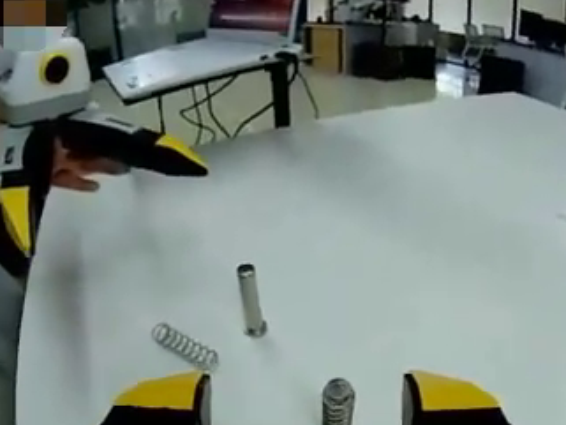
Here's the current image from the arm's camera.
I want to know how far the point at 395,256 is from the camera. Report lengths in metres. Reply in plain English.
0.328 m, roughly.
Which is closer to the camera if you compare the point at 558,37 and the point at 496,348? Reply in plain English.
The point at 496,348 is the nearer one.
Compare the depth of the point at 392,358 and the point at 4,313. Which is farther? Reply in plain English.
Looks like the point at 4,313.
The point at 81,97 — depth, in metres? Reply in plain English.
Close to 0.244 m.
